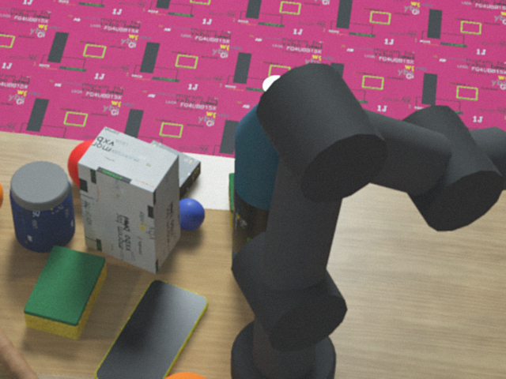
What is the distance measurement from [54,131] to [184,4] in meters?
0.45

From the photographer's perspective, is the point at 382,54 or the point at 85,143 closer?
the point at 85,143

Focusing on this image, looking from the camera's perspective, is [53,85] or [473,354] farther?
[53,85]

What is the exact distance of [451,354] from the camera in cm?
179.9

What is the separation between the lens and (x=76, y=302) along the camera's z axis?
179.1 centimetres

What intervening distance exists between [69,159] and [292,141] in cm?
54.7

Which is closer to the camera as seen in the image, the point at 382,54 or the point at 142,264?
the point at 142,264

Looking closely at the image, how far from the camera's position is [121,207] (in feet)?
5.88

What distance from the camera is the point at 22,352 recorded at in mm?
1785

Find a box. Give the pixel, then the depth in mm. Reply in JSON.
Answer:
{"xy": [130, 199], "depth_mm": 1773}

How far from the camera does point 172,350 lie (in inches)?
70.20

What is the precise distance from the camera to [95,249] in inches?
74.14

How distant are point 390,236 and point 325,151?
516mm

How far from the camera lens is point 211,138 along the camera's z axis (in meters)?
3.04

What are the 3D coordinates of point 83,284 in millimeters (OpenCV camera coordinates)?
(-199, 112, 1808)

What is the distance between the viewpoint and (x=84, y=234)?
6.229 feet

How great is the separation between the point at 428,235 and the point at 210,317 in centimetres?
29.7

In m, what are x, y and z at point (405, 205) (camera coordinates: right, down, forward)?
(0.193, 0.020, 1.942)

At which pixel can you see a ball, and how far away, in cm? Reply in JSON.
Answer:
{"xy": [191, 214], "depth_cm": 187.8}
